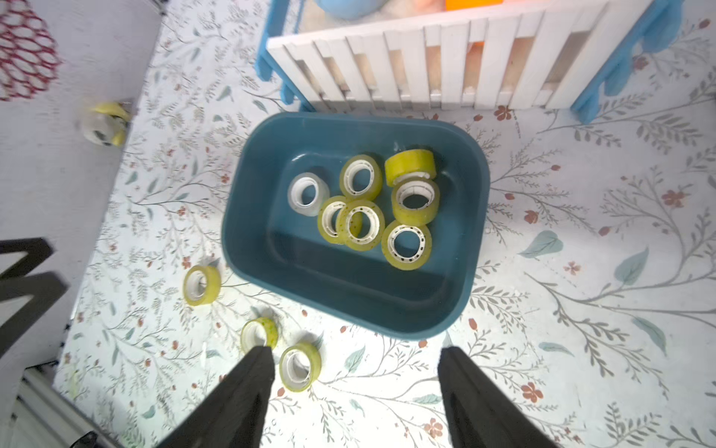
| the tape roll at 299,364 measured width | 47 millimetres |
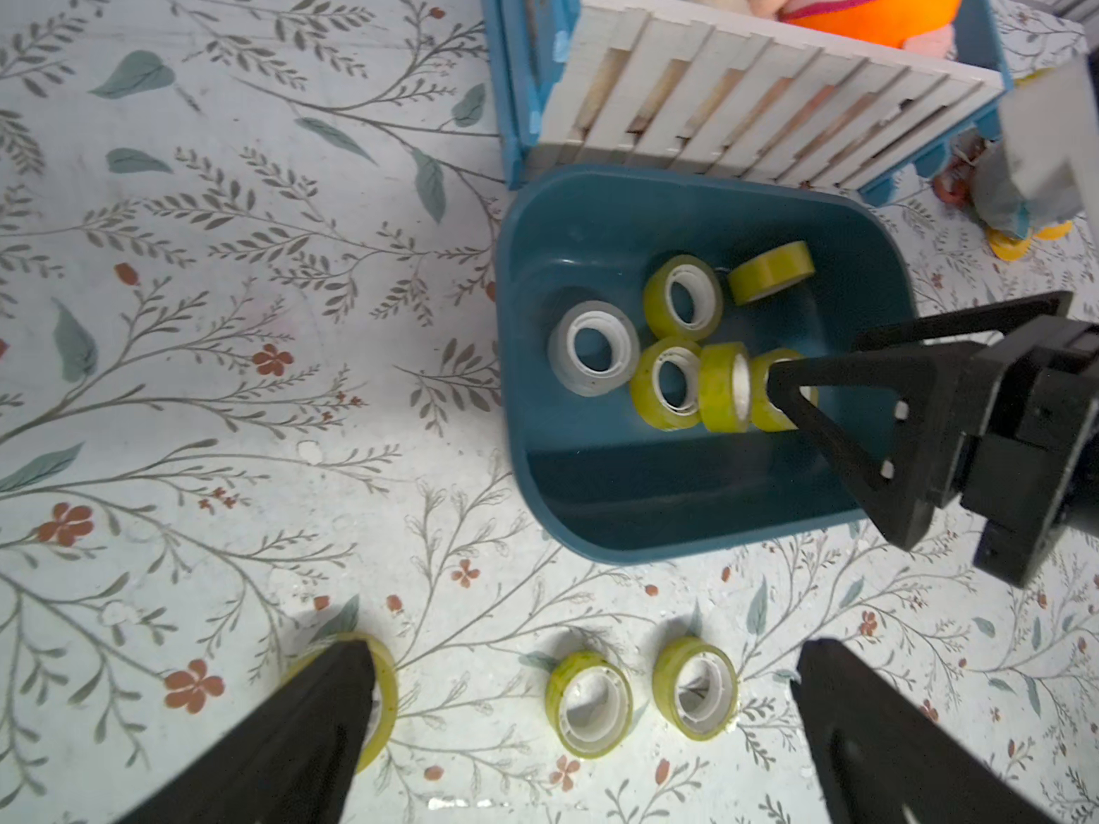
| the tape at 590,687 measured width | 41 millimetres |
